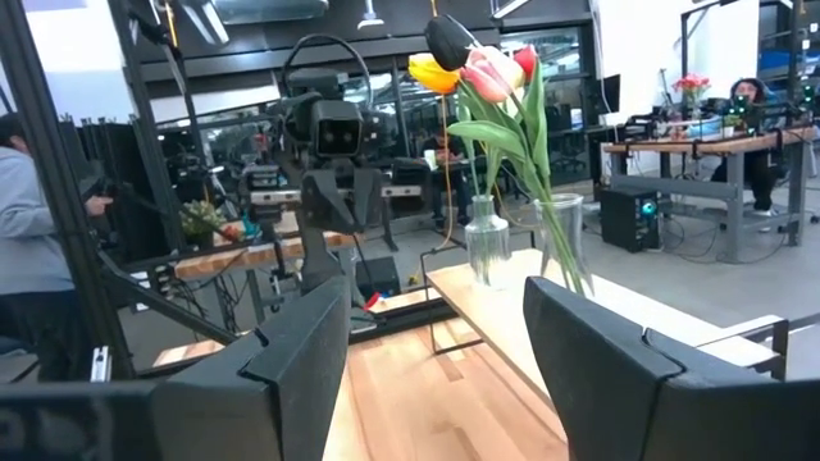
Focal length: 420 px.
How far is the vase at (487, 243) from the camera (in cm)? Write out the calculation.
Actual span ~ 12.8 cm
Endpoints: (484, 195), (491, 286)
Apparent span = sqrt((491 - 484)**2 + (286 - 195)**2) = 91 px
Distance from the camera = focal length * actual span / apparent span = 420 * 12.8 / 91 = 59.1 cm
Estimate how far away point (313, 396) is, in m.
0.07
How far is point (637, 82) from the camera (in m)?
3.81
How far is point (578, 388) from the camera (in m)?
0.08
